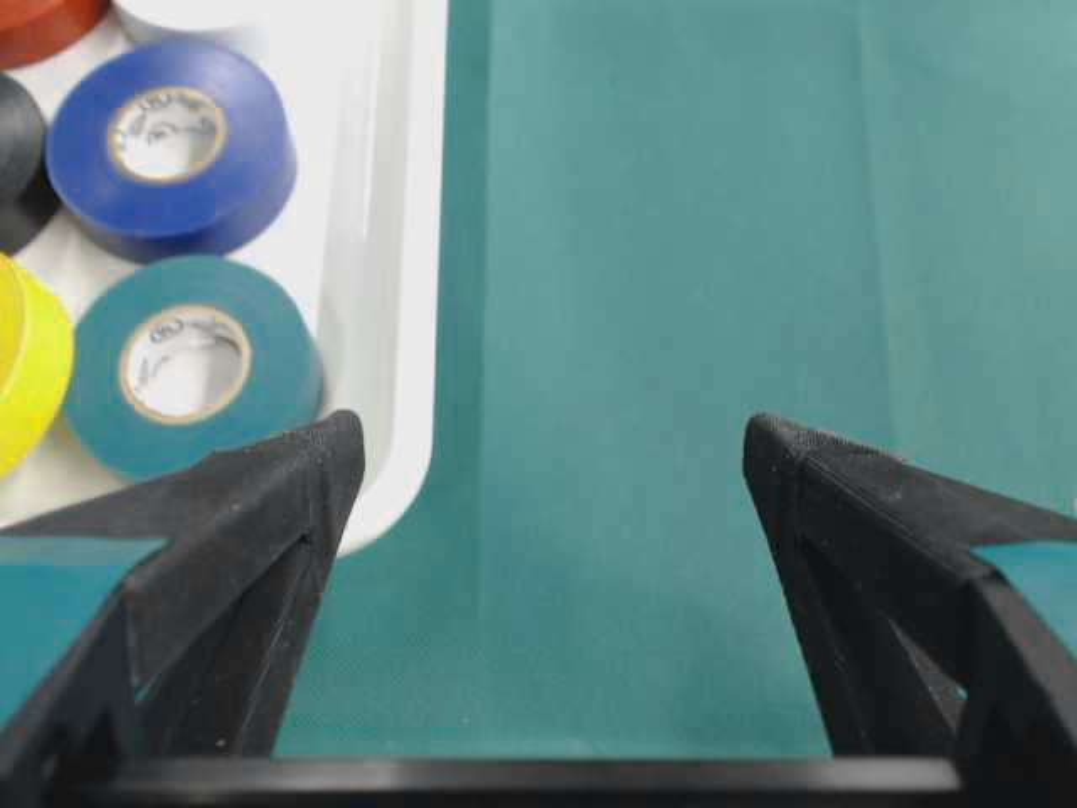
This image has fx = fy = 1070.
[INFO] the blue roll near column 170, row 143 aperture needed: 7.2 centimetres.
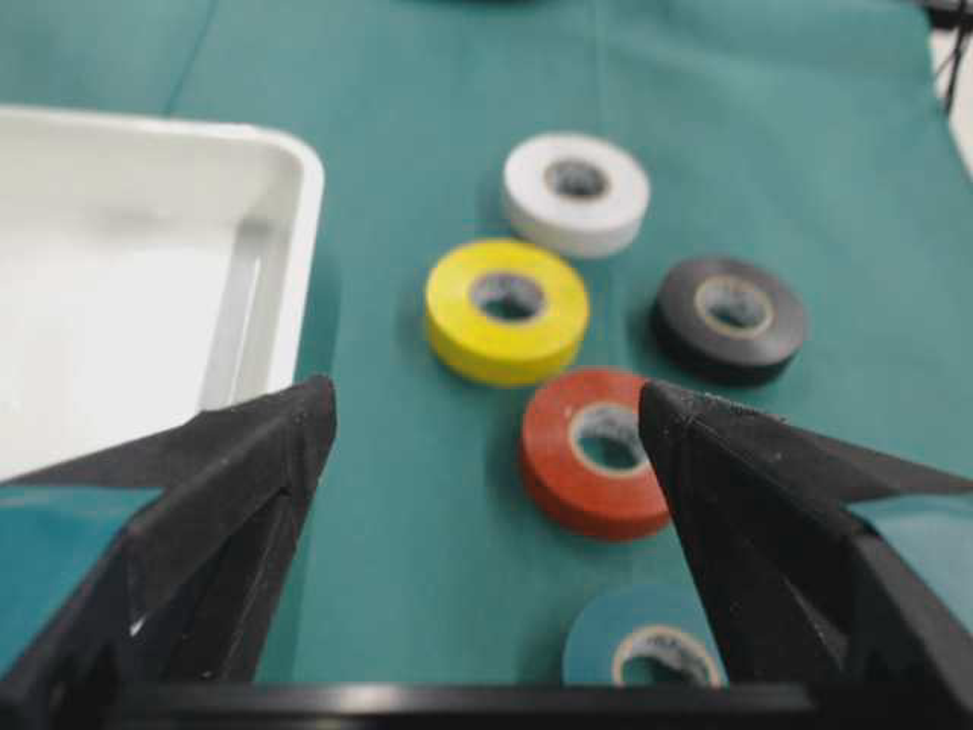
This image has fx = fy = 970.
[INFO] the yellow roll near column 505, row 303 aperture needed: 7.2 centimetres.
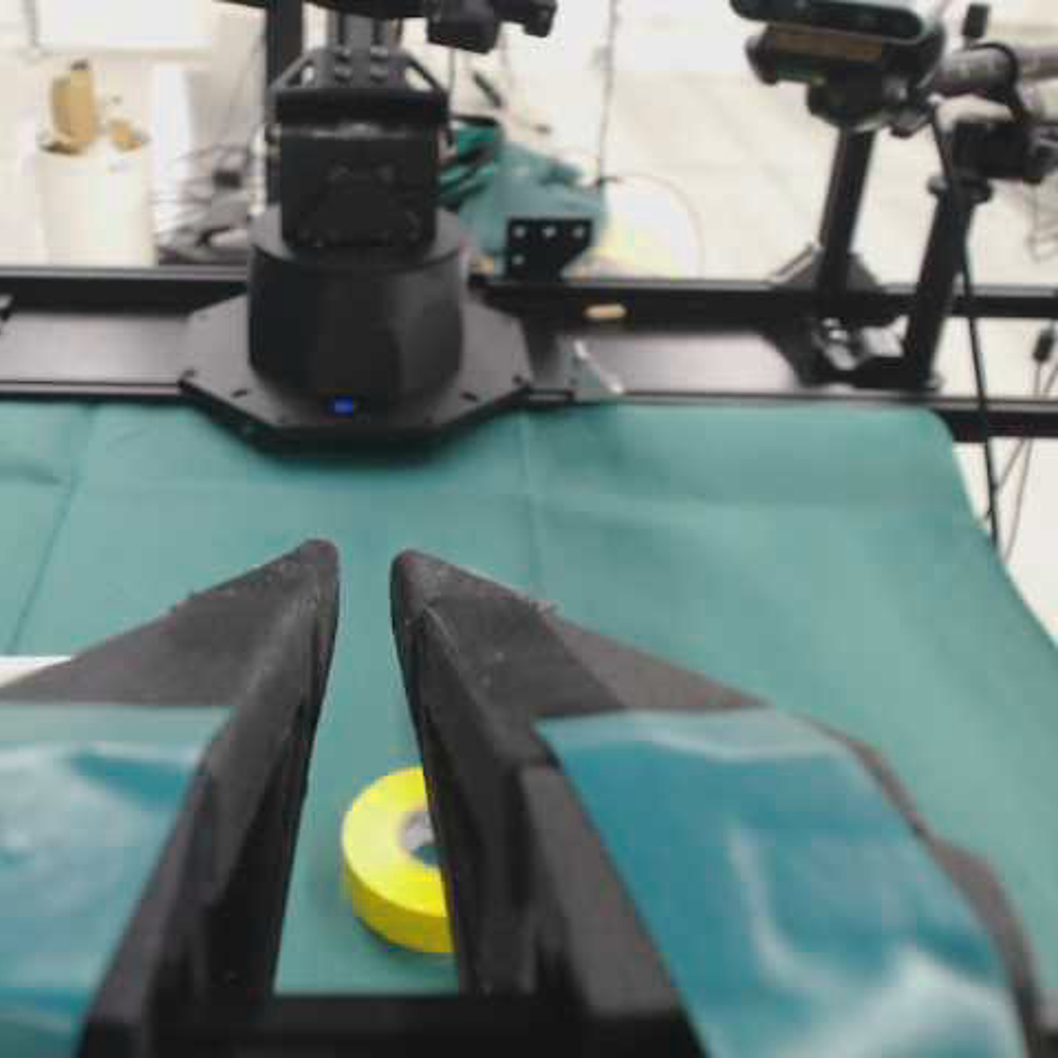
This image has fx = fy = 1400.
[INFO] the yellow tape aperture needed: 2.8 centimetres.
